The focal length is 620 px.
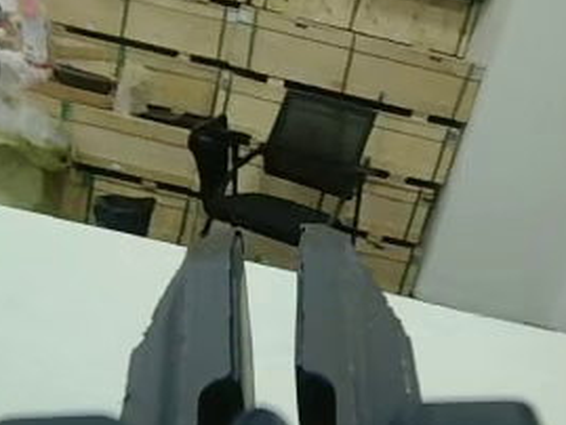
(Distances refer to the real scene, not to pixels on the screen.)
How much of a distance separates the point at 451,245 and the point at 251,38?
1.188m

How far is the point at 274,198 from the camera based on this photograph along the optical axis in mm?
2382

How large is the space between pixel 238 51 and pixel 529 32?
44.94 inches

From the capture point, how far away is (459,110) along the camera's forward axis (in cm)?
263.6

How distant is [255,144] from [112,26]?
867 millimetres

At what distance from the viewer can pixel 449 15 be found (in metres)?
2.779

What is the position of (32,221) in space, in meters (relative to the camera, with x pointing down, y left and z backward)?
(0.010, 0.265, -0.660)

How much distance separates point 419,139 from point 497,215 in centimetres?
44.9

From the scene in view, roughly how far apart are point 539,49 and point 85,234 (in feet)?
7.378

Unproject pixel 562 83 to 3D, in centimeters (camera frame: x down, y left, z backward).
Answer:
(-49.0, -106.9, -245.3)

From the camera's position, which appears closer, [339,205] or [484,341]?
[484,341]

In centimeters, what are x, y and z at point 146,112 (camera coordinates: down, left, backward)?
(-41.6, 57.4, -266.1)

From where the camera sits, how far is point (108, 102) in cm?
266.0

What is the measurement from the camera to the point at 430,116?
2647 millimetres

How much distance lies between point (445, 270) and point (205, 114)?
1208mm

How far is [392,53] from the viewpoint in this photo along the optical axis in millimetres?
2627

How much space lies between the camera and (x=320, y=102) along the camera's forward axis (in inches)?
94.21

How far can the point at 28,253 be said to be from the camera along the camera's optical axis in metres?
0.567

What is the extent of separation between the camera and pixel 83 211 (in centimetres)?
246.6
